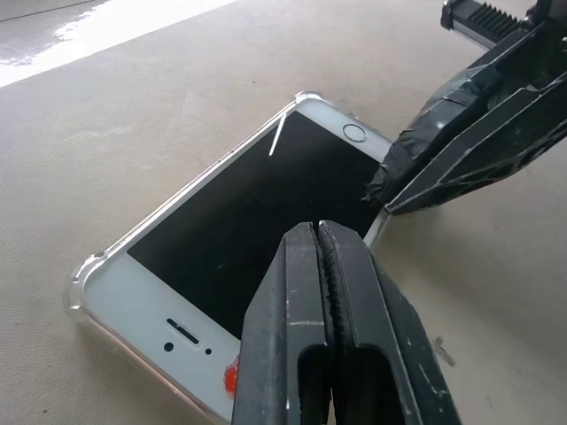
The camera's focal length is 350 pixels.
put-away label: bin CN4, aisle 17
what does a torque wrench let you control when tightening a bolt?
how much torque is applied
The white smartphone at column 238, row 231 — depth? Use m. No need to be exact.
0.11 meters.
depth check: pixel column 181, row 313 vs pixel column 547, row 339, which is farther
Pixel column 547, row 339.
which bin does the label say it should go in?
bin CN4
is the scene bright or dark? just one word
bright
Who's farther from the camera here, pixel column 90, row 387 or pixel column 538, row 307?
Pixel column 538, row 307.
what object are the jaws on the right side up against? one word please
phone
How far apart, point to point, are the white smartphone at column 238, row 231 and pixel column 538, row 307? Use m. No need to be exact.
0.11 meters.
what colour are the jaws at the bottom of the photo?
the jaws at the bottom are black.
